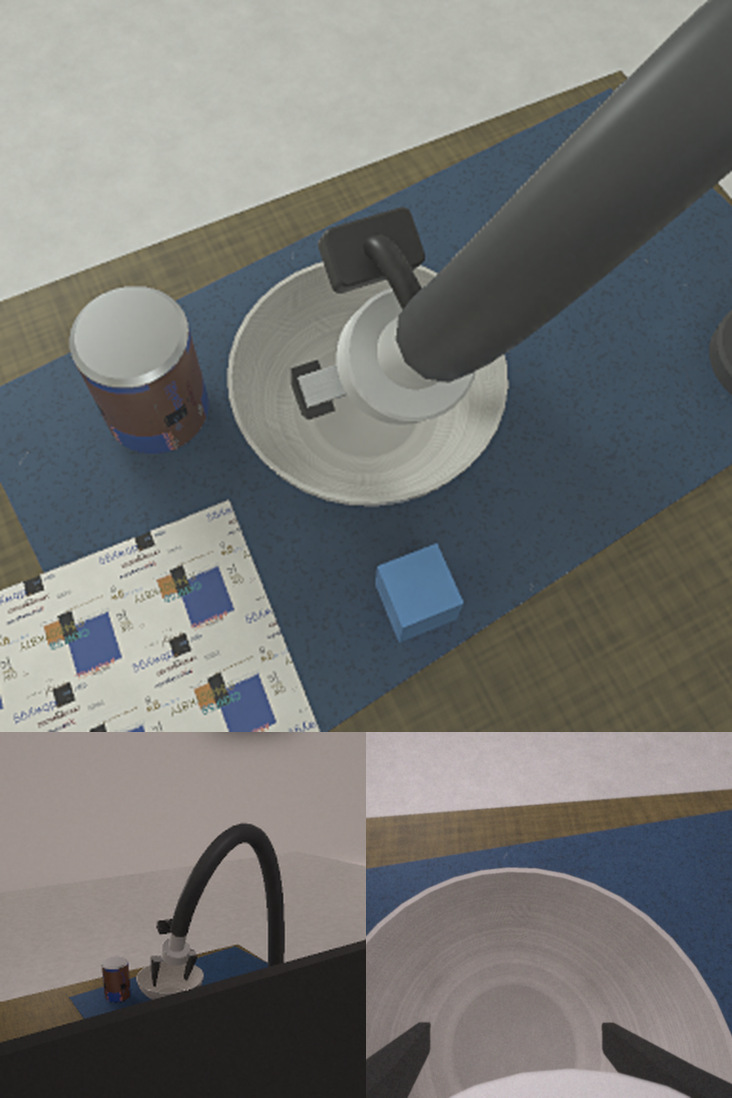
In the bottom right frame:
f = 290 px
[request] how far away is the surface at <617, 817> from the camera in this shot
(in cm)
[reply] Approx. 28.4 centimetres
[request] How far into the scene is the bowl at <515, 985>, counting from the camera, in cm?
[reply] Approx. 19.4 centimetres
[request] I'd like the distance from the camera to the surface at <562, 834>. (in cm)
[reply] Approx. 26.7 centimetres
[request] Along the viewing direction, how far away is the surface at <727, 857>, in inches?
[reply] Approx. 10.8 inches
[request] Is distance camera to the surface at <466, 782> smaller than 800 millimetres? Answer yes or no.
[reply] No
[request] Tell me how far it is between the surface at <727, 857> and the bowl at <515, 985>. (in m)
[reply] Approx. 0.212 metres
